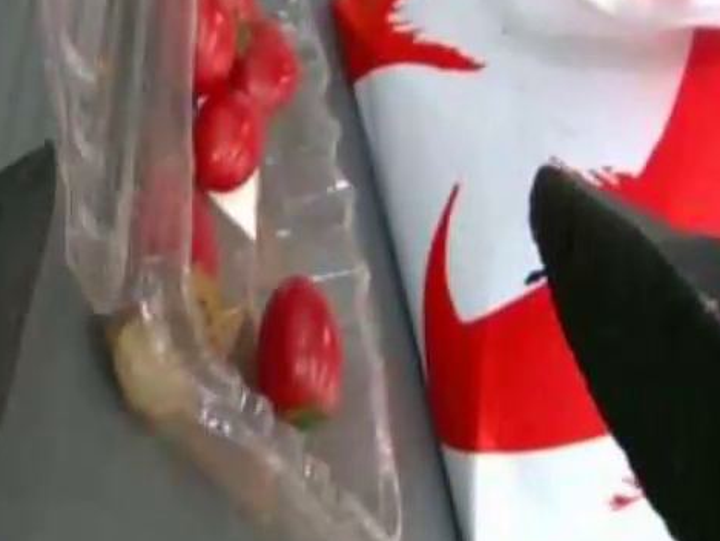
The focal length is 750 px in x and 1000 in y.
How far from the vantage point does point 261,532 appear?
7.37 inches

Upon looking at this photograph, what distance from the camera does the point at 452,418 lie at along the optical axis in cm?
35.9

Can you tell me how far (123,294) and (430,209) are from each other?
0.814 ft

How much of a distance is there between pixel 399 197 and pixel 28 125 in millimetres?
263

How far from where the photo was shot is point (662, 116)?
329mm

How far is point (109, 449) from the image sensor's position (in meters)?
0.143

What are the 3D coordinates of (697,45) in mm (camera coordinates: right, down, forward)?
(134, -69, 324)

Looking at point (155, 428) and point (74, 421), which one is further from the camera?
point (155, 428)

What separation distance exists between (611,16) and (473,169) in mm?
80

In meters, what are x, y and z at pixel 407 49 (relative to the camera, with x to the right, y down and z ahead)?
(0.025, -0.090, 0.411)

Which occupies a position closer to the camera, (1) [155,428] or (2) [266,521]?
(1) [155,428]

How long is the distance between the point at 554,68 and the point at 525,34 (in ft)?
0.072

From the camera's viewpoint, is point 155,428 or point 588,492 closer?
point 155,428

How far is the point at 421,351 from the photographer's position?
1.230 feet

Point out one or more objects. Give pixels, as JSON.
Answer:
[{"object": "clamshell box", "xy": [215, 159]}]

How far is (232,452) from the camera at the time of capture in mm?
168

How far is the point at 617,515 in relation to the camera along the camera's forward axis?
0.332 metres

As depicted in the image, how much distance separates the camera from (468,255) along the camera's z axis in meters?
0.366
